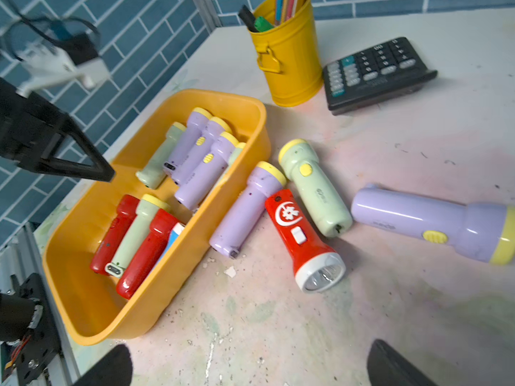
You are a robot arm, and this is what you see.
Query: To make the gripped pale green flashlight at (298, 158) bump the red flashlight at (126, 207) by a sideways shove, should the shove go rightward or leftward, as the camera sees it?
Result: leftward
Query: Which vertical rule-of-thirds line is the red flashlight at (126, 207) nearer to: left or right?
Result: left
